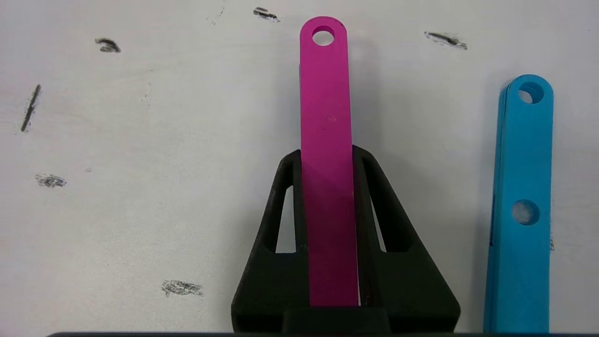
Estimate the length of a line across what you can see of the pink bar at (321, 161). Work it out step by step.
Physical size: about 2.0 cm
Edges: (301, 162), (352, 160)
Size in pixels = sqrt((352 - 301)^2 + (162 - 160)^2) = 51 px
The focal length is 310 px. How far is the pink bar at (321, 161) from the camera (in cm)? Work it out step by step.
Depth = focal length * physical size / size in pixels = 310 * 2.0 / 51 = 12.2 cm
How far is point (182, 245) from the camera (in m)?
0.133
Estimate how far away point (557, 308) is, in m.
0.115
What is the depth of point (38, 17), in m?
0.169
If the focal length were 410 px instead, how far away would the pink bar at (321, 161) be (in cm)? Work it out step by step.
Depth = focal length * physical size / size in pixels = 410 * 2.0 / 51 = 16.1 cm
